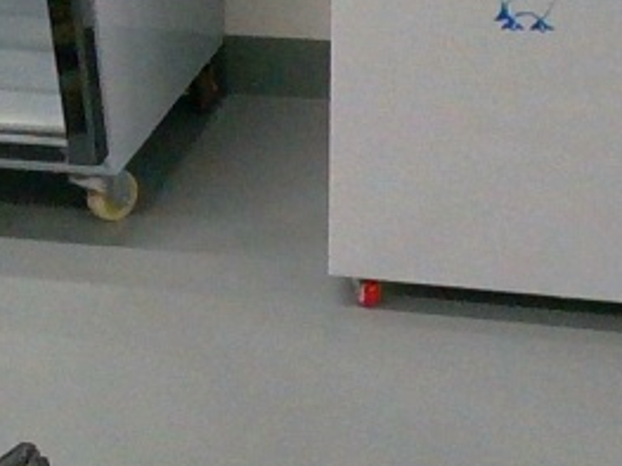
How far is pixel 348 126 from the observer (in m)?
0.888

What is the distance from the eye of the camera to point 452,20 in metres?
0.817

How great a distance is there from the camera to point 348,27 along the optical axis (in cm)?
84.1

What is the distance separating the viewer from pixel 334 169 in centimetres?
91.3

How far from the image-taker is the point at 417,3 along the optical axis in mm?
819

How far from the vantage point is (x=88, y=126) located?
1024 millimetres
